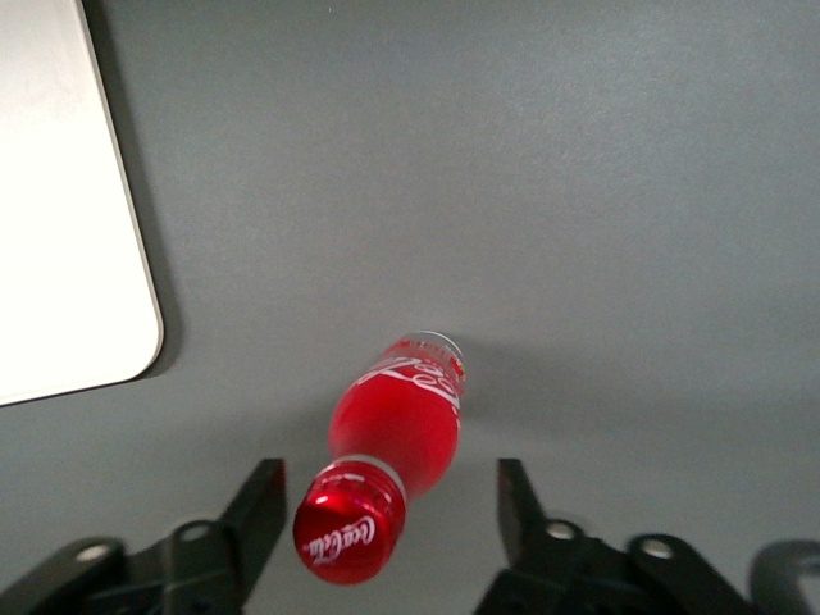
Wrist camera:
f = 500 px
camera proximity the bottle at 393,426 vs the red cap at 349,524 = red cap
